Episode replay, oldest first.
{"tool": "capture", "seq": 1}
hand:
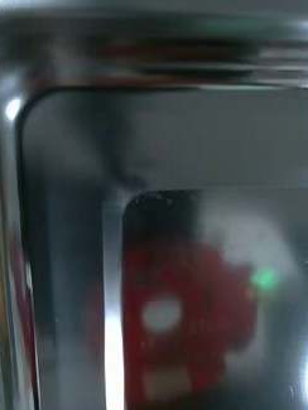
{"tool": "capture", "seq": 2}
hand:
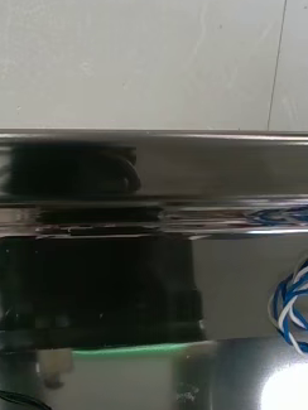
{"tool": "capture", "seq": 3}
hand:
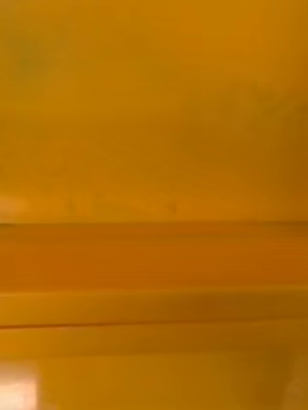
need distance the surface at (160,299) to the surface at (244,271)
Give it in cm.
4.1cm
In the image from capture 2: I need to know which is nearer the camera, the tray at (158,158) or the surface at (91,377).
The tray at (158,158)
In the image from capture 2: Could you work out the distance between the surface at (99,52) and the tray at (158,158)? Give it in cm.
3.8cm
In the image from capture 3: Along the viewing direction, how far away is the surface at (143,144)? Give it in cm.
24.8cm
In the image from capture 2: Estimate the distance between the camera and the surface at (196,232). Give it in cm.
12.3cm
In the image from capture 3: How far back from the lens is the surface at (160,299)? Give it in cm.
20.3cm
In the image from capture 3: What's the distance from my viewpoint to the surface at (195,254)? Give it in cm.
23.5cm
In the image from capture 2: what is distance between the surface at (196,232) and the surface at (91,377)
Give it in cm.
4.7cm
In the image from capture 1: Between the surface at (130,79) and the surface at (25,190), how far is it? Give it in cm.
4.3cm
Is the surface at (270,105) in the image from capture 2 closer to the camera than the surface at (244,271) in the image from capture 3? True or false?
True
